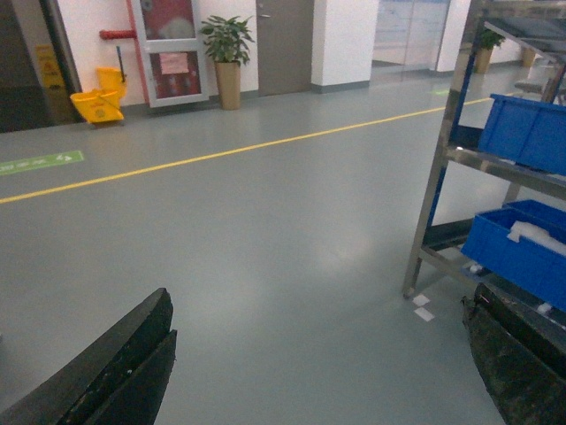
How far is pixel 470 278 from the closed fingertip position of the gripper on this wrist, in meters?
1.33

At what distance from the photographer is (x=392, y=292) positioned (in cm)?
159.8

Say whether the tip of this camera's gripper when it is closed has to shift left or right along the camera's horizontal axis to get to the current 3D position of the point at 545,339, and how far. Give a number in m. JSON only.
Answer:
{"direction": "right", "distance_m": 0.045}

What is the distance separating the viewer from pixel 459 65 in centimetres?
106.3

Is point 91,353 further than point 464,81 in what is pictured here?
No

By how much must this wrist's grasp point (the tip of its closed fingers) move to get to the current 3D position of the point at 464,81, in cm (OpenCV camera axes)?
(52.3, -45.0, 97.8)

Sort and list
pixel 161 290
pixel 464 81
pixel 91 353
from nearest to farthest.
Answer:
pixel 91 353
pixel 161 290
pixel 464 81

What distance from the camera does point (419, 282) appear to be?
166.0 cm

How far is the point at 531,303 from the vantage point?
132.7 cm

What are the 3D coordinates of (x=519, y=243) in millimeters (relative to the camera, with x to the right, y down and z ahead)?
(777, 77, 1200)

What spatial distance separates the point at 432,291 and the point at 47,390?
1.70 m

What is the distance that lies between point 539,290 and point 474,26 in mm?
858

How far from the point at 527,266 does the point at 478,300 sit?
52.34 inches

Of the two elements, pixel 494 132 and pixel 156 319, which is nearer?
pixel 156 319

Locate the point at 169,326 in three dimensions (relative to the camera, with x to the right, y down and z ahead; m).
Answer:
(-0.034, 0.029, 0.100)

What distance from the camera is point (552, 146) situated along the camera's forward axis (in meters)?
0.99

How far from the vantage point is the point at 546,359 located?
7.4cm

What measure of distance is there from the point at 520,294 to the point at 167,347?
62.10 inches

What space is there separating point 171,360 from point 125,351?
1.51 inches

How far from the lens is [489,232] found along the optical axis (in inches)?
50.21

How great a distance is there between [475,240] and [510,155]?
0.37 meters

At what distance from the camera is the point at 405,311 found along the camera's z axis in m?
1.50

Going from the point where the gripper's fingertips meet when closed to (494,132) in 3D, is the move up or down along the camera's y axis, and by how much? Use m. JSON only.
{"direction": "up", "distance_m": 0.301}

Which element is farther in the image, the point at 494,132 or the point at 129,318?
the point at 494,132

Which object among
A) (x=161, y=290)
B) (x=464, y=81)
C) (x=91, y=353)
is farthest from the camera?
(x=464, y=81)

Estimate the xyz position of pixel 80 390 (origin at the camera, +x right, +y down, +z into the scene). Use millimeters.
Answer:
(-39, 31, 65)

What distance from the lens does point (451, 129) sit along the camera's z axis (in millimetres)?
1156
